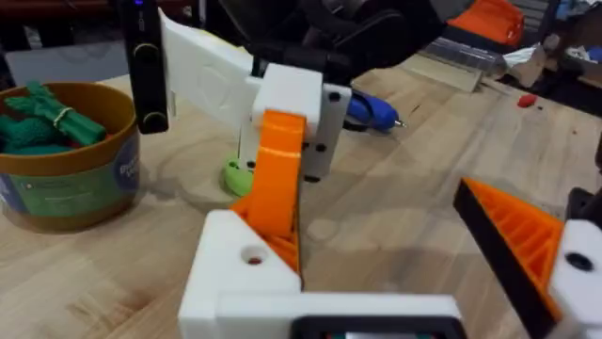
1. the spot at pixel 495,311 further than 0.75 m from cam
no
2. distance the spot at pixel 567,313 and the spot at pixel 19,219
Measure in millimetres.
Just about 428 mm.
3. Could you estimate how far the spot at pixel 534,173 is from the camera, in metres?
0.545 m.
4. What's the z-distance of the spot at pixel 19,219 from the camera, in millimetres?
339 mm, roughly.
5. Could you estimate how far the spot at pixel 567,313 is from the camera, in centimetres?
9.4 cm from the camera.
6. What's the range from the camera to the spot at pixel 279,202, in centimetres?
It's roughly 12.8 cm from the lens.
